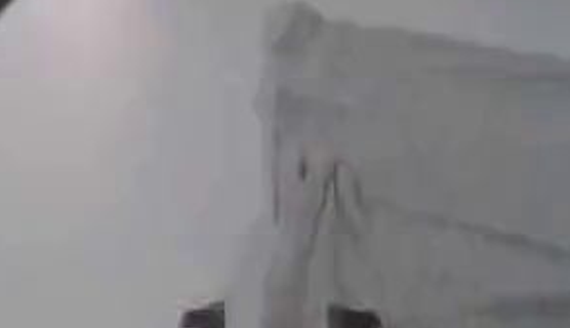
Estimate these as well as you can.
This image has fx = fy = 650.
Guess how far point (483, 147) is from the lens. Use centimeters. Roughly 40.7 centimeters from the viewpoint.
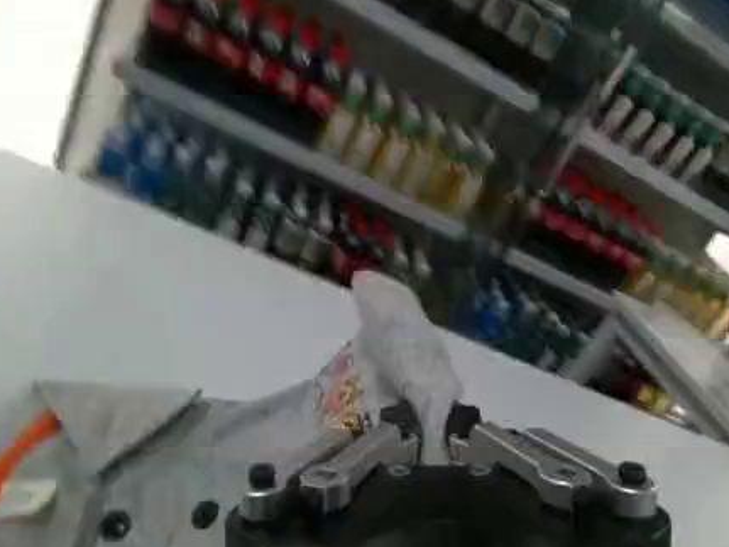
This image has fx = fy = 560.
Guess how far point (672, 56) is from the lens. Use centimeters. Roughly 154.9 centimeters from the viewpoint.
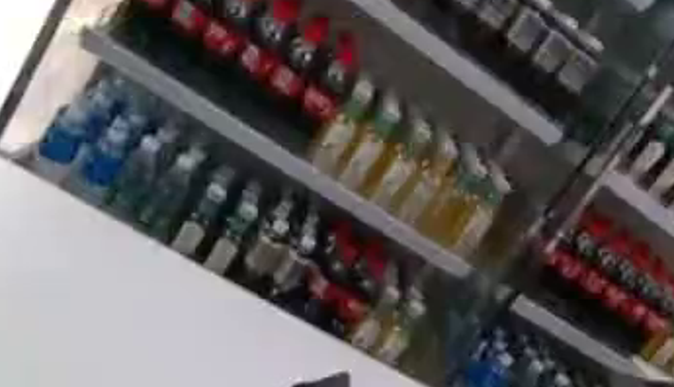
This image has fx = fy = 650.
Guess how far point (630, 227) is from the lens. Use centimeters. Roughly 170.2 centimeters from the viewpoint.
